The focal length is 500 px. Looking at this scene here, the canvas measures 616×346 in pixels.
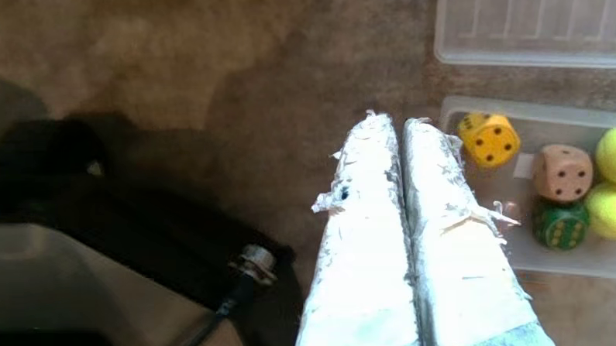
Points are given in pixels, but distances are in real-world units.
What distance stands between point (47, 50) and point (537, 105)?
546mm

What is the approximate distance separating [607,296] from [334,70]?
18.77 inches

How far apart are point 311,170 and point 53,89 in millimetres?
307

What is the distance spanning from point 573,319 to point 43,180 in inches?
25.83

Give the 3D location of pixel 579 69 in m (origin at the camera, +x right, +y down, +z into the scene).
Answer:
(0.295, -0.113, 0.512)

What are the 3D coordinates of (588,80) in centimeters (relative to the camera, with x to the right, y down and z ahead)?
(30.9, -10.1, 51.7)

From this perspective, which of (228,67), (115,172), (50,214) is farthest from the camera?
(115,172)

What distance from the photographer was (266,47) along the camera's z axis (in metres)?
0.543

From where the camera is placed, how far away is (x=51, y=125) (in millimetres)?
535

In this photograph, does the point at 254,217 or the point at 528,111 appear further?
the point at 254,217

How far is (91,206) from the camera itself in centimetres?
39.5

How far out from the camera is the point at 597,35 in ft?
1.622

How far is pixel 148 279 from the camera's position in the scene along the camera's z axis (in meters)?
0.383

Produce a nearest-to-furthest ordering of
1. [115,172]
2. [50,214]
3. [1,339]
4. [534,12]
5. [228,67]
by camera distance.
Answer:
[50,214], [1,339], [534,12], [228,67], [115,172]

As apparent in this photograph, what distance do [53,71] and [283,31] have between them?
0.265 metres

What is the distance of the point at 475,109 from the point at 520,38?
88mm

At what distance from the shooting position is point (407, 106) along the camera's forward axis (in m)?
0.551

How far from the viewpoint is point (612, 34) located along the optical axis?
1.614 feet

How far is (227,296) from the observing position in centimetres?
41.2

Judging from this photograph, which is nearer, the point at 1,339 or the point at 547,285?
the point at 1,339

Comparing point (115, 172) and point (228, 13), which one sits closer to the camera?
point (228, 13)

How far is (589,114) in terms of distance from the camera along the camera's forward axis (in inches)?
20.65

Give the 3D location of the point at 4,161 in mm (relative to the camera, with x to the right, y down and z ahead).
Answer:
(-286, -11, 497)
